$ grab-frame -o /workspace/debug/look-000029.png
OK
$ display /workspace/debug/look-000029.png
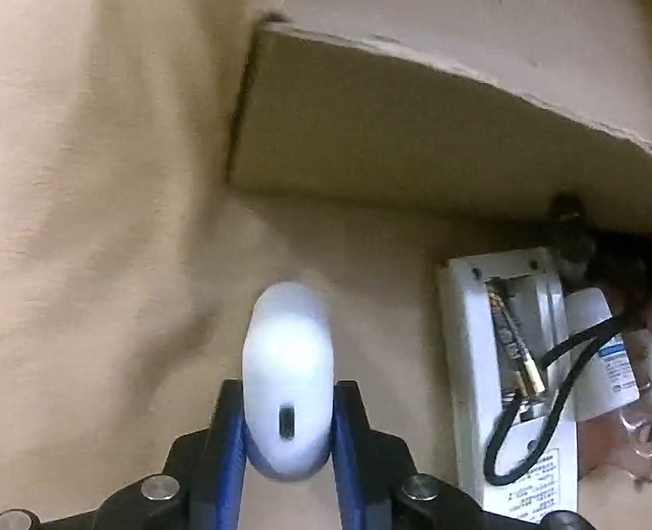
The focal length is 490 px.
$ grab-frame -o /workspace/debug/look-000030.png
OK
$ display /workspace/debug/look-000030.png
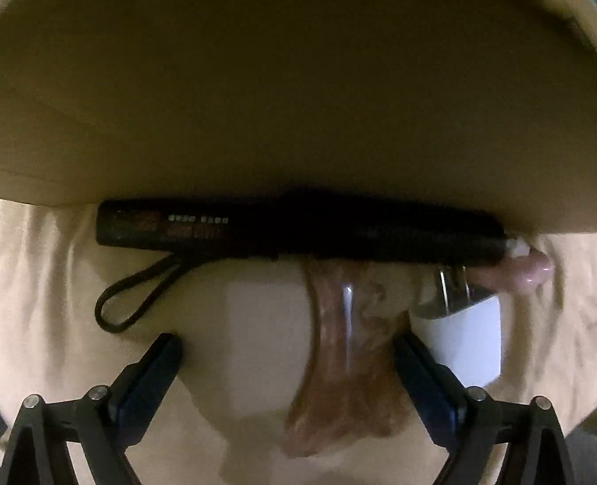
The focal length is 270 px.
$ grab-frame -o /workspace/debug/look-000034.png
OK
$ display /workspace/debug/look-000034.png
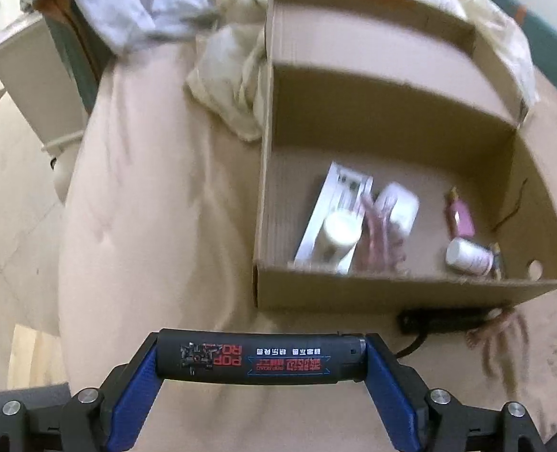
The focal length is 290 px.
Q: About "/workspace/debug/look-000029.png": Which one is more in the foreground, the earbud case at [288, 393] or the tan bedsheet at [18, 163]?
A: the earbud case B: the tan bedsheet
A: A: the earbud case
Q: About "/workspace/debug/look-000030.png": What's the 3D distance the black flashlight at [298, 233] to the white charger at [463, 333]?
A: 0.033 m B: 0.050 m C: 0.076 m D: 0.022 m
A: C: 0.076 m
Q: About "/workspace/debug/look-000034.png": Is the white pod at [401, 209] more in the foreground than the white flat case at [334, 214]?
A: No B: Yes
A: A: No
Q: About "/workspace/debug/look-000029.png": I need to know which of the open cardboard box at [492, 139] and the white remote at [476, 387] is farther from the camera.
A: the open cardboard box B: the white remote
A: B: the white remote
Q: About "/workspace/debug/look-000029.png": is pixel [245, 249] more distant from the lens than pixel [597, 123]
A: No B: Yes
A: B: Yes
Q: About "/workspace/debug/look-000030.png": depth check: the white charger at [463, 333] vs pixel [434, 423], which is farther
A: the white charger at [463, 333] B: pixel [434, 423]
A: A: the white charger at [463, 333]
